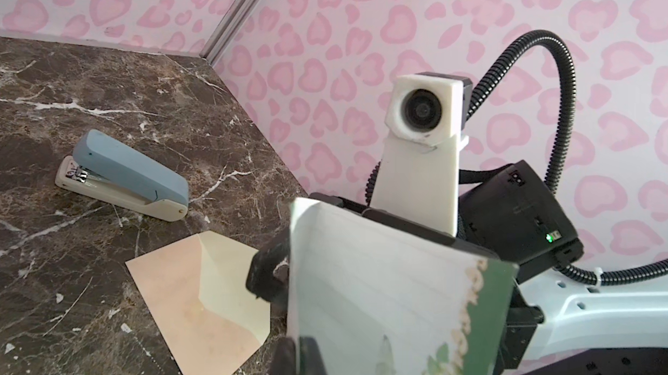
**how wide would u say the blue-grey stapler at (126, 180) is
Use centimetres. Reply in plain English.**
In reality, the blue-grey stapler at (126, 180) is 6.8 centimetres wide.

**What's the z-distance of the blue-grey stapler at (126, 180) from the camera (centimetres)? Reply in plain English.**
The camera is separated from the blue-grey stapler at (126, 180) by 42.7 centimetres.

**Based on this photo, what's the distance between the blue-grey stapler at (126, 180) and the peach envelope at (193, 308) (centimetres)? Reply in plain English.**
The 3D distance between the blue-grey stapler at (126, 180) and the peach envelope at (193, 308) comes to 16.2 centimetres.

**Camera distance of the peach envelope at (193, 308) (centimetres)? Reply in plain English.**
Looking through the camera, the peach envelope at (193, 308) is about 43.0 centimetres away.

